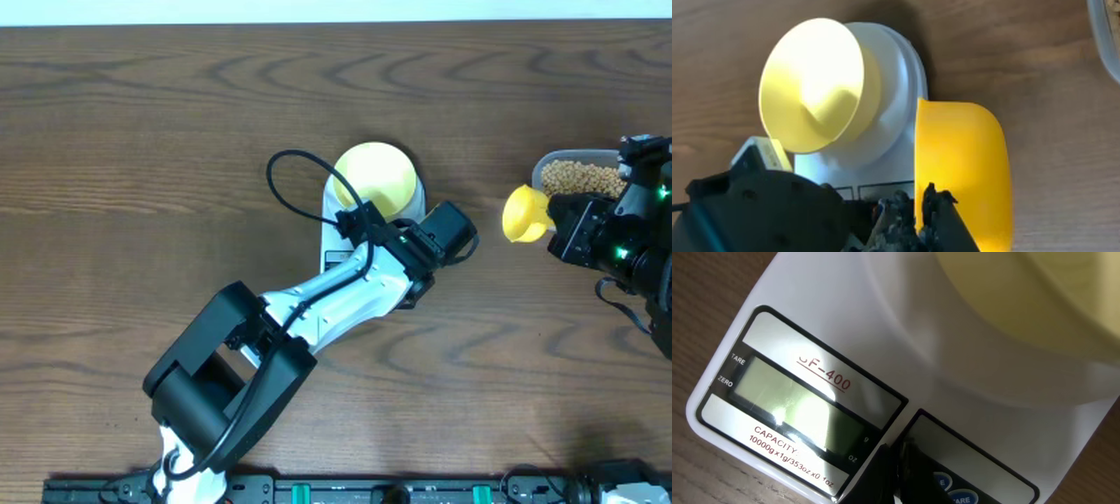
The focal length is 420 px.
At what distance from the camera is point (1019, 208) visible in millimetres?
340

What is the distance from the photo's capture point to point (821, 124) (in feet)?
1.334

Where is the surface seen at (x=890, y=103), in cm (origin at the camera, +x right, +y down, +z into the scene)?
(-0.4, -2.0, 36.6)

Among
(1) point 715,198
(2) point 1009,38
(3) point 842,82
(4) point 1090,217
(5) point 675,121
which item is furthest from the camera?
(5) point 675,121

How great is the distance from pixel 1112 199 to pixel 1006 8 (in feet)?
0.586

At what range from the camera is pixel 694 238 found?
16.5 centimetres

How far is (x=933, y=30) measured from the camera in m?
0.402

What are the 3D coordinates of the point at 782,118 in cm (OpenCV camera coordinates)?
(-10.4, -0.7, 39.5)

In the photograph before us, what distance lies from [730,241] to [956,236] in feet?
0.376

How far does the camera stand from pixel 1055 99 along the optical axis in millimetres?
335

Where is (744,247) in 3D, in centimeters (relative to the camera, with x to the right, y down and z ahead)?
(-5.6, 4.4, 16.2)

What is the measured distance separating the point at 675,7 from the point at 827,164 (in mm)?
433

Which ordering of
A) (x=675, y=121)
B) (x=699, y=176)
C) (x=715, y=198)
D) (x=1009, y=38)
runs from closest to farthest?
(x=715, y=198)
(x=1009, y=38)
(x=699, y=176)
(x=675, y=121)

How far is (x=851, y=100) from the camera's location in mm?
391

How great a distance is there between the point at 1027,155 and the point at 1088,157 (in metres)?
0.046

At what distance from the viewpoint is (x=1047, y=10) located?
0.347 meters

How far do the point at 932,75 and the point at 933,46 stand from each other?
0.097 ft

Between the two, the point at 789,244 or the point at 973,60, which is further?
the point at 973,60

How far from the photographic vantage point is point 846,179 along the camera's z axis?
40.4cm

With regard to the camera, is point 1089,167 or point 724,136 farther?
point 724,136

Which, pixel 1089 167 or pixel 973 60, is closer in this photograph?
pixel 1089 167

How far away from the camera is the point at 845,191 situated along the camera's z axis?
0.404 m

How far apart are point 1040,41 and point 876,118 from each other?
0.154 meters
